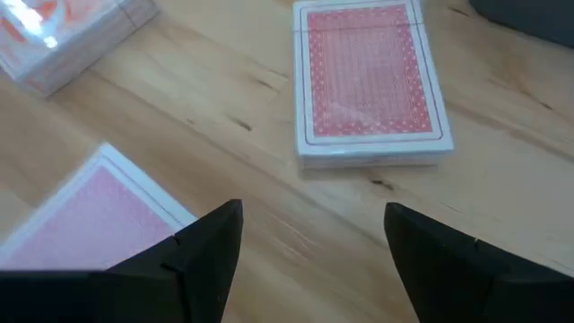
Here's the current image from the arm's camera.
How far laterally do the gripper fingers have to travel to be aligned with the pink-backed card at (369, 106)? Report lengths in cm.
2.7 centimeters right
what is distance of the pink-backed card at (369, 106) to the camera
Report lengths in cm.
13.3 centimeters
Estimate the vertical offset, in the end effector's frame, from the end-effector axis to the pink-backed card at (369, 106). Report lengths in cm.
3.3 centimeters up
